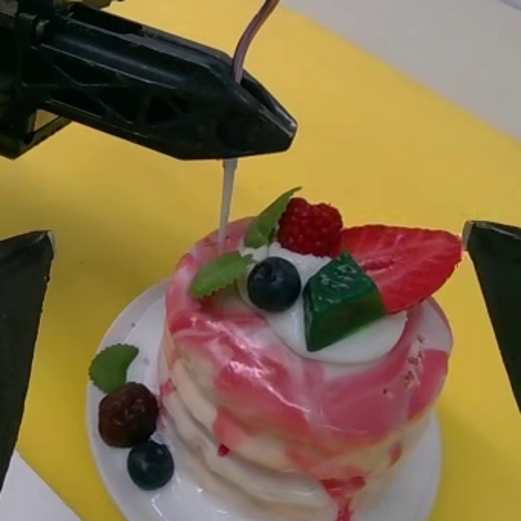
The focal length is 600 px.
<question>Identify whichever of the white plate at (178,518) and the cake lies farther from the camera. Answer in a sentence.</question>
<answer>The farther one is the white plate.</answer>
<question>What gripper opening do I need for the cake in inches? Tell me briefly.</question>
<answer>Looks like 3.0 inches.</answer>
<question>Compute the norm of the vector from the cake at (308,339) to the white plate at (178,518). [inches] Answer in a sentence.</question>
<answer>It's about 2.8 inches.</answer>
